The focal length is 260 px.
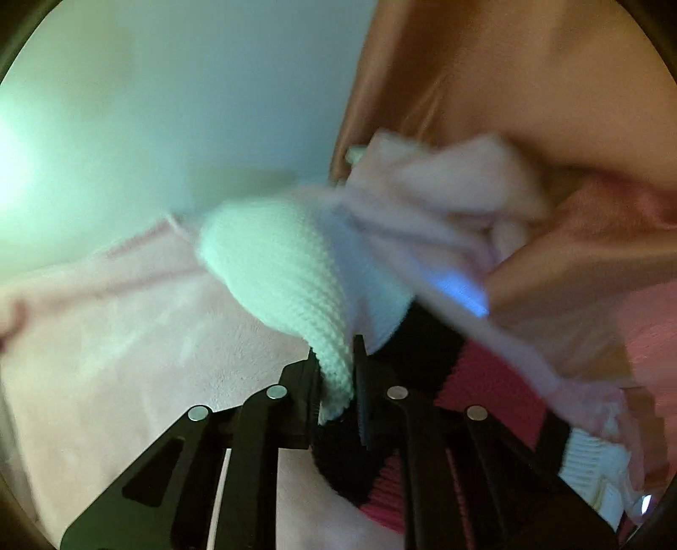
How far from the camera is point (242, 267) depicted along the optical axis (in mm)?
142

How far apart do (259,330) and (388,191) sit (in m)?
0.131

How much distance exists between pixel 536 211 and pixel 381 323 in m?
0.131

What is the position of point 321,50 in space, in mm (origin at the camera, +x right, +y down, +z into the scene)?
(-13, -198, 167)

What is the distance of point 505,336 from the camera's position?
0.150m

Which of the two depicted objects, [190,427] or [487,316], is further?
[487,316]

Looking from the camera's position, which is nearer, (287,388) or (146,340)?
(287,388)

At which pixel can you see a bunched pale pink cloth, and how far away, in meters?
[444,191], 0.163 meters

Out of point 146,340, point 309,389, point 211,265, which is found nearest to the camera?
point 309,389

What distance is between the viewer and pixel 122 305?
0.401 feet

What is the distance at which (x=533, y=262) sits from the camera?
13.9 cm

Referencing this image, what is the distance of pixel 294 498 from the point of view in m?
0.089

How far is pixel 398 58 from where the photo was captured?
0.508 feet

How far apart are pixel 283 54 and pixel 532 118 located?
0.197 m

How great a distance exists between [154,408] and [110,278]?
0.094 m

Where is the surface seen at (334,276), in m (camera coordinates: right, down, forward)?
(-0.001, 0.000, 0.133)

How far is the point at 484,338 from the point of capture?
0.155m

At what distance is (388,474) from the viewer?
4.03 inches

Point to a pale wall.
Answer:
(169, 106)
